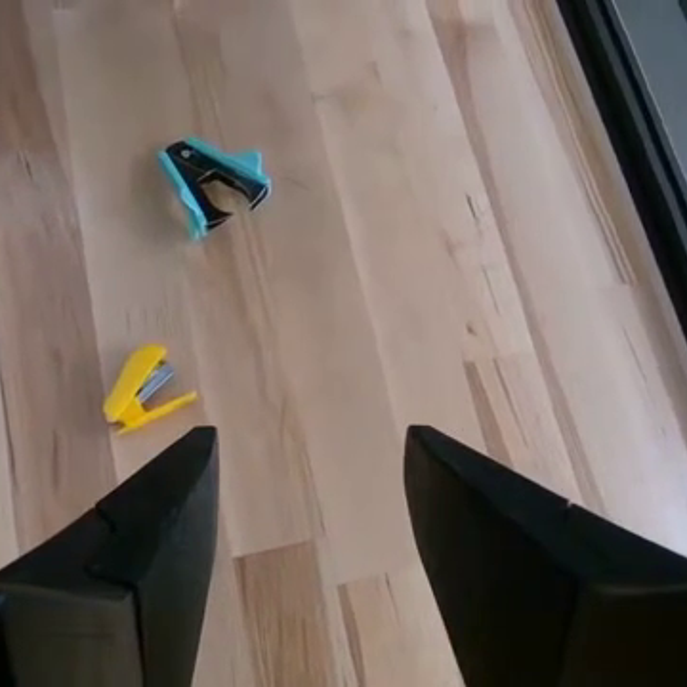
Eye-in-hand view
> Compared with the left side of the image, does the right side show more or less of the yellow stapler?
less
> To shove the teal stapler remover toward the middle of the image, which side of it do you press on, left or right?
left
